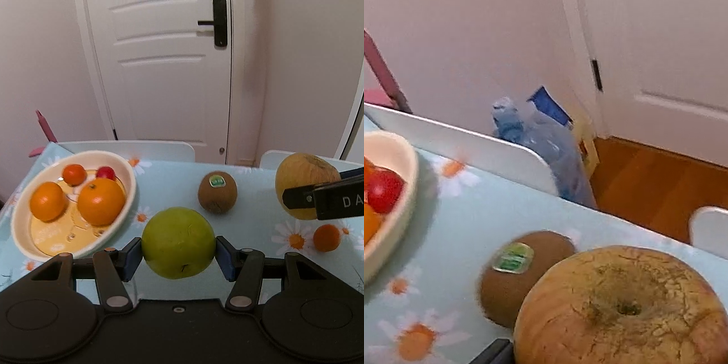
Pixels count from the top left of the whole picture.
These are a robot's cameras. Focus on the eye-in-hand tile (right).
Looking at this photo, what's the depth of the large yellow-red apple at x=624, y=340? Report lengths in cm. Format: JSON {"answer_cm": 11.0}
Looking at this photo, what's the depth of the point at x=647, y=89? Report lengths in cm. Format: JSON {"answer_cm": 140.5}
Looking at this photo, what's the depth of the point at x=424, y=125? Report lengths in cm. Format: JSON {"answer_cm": 40.0}
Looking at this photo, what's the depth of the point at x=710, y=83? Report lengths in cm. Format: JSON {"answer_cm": 123.3}
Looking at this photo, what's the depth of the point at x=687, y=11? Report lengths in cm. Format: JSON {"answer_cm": 113.8}
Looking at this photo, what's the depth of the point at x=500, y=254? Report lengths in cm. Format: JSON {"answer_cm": 26.2}
